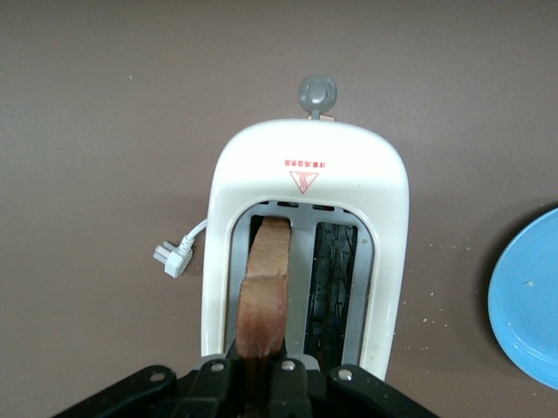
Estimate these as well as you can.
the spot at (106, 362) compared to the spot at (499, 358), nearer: spot at (499, 358)
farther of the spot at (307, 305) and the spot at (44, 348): spot at (44, 348)
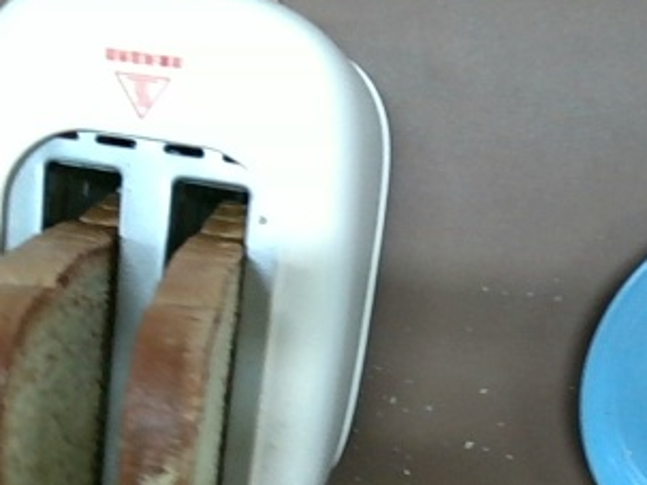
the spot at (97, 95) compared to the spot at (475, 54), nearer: spot at (97, 95)
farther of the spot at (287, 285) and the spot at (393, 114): spot at (393, 114)
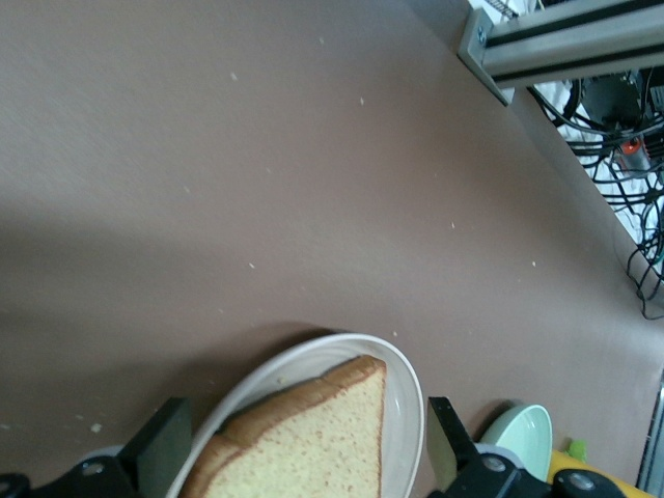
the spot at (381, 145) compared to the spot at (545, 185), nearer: spot at (381, 145)
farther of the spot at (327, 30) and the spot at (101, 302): spot at (327, 30)
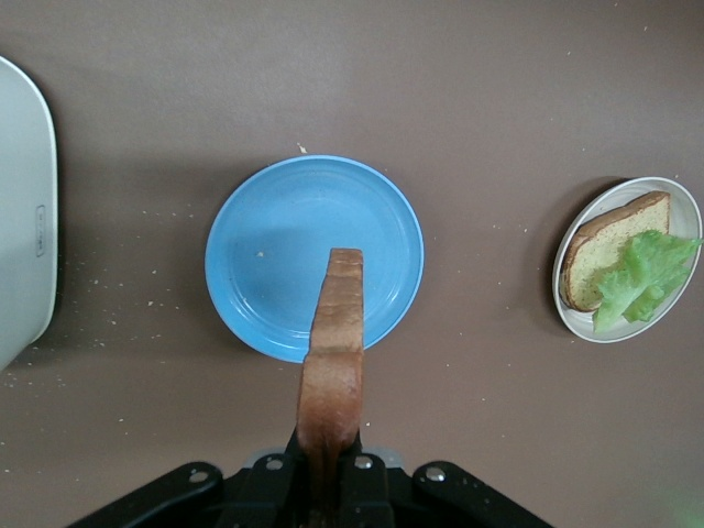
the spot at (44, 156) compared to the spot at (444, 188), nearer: spot at (44, 156)
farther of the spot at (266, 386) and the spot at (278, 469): spot at (266, 386)
